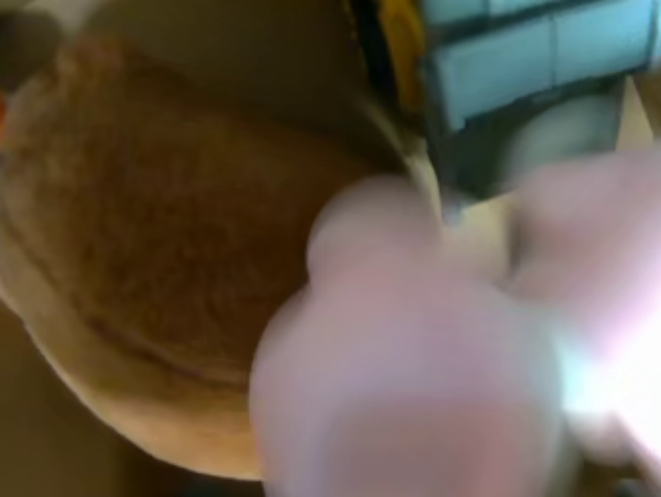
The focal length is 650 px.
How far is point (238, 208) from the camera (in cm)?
12.6
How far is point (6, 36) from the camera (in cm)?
18.6
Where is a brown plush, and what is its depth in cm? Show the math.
Position in the image: (159, 193)
Edges: (91, 407), (206, 97)
Size in the image = √((206 - 91)² + (407 - 97)²) = 331 px
Real size ≈ 6.7 cm
Distance = focal length · real size / size in the image = 650 · 6.7 / 331 = 13.2 cm
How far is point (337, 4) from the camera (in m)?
0.188
